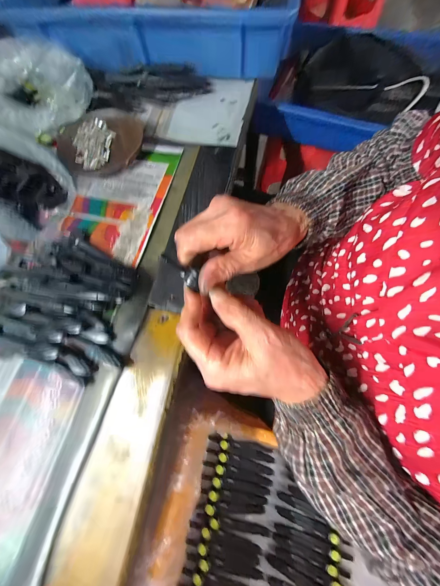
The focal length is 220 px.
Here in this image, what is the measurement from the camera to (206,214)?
0.581ft

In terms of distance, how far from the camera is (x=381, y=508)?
169mm

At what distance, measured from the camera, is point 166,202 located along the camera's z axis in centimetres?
27.2

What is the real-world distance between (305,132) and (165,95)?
0.272 m

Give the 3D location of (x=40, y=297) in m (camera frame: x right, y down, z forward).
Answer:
(-0.178, 0.004, 0.218)

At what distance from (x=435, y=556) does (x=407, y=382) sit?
12.0 centimetres

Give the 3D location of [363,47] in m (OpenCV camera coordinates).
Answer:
(0.307, -0.525, 0.473)

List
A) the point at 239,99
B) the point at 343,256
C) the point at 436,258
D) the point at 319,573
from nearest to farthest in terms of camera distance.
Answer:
the point at 436,258
the point at 343,256
the point at 239,99
the point at 319,573

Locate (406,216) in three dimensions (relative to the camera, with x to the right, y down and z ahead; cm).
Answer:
(14.7, -6.0, 17.4)

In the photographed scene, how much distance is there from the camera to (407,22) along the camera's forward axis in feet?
4.498

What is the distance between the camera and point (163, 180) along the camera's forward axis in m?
0.282

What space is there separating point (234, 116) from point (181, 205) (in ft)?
0.583

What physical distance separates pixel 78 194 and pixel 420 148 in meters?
0.387

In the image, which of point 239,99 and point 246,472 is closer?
point 239,99

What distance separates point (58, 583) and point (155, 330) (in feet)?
0.624

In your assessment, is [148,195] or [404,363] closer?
[404,363]

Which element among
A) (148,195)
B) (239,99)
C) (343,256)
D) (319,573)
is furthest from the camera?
(319,573)

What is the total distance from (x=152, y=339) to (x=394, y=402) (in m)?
0.211

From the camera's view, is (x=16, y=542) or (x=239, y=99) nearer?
(x=16, y=542)

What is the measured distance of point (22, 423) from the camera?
0.662 feet

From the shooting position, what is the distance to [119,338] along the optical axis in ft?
0.704

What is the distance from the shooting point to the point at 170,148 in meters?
0.307

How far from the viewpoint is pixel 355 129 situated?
401 mm
